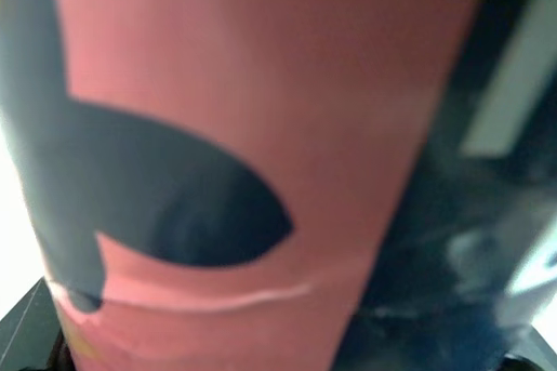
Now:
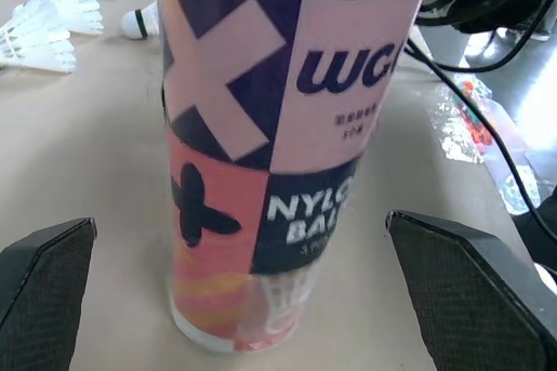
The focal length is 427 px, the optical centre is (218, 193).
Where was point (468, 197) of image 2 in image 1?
out of view
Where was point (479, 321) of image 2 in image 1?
on the gripper
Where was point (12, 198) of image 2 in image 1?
out of view
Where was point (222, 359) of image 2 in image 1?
out of view
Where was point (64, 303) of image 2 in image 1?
on the gripper
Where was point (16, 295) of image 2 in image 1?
on the gripper
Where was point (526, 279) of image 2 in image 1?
on the gripper
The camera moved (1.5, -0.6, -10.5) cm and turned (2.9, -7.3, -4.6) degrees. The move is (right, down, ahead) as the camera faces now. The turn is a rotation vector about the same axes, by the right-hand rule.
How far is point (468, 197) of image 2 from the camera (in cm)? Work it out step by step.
Match in image 1: out of view, so can't triangulate
Depth by eye ≈ 25.2 cm
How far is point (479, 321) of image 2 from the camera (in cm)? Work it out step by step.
Match in image 1: it moves with the camera, so can't triangulate
Depth by eye ≈ 6.9 cm
